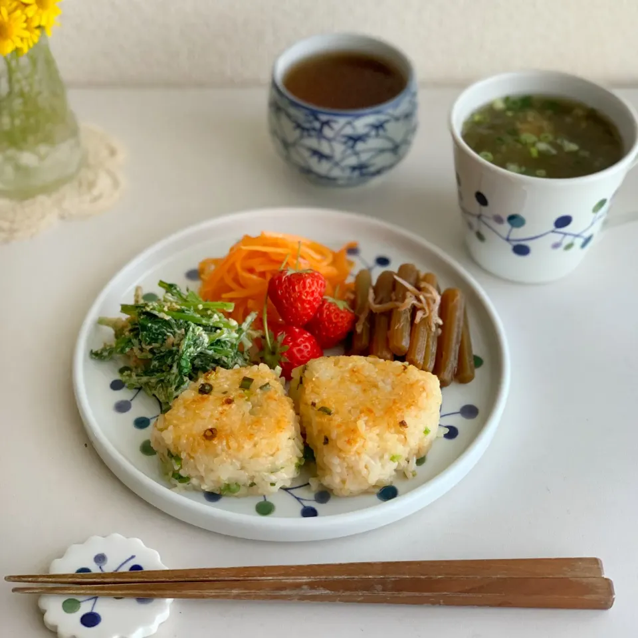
- What distance is pixel (508, 109) from the camera at? Roughly is fine. Say it as you would aloud.
- twenty-three inches
- Estimate the camera's range to the white plate near (292, 504). Roughly is fine. Say it as you would aloud.
- nineteen inches
- How far does the camera sit from pixel (365, 224)? Roughly is fine. Say it as you would aloud.
- twenty-three inches
- Find out if the grilled rice ball near (230, 434) is farther than 30 inches from the camera
Return a boolean.
- false
- Would the sesame dressing on greens near (174, 341) be more than 50 inches from the camera in this shot? Return a boolean.
- false
- Estimate the distance that separates the sesame dressing on greens near (174, 341) and the strawberry near (290, 349). Roughly is fine. Say it as you would aloud.
- two inches
- distance from the wooden chopstick near (371, 590) to the white plate near (292, 504)? Roughly is fine. Say it as you would aloud.
- two inches
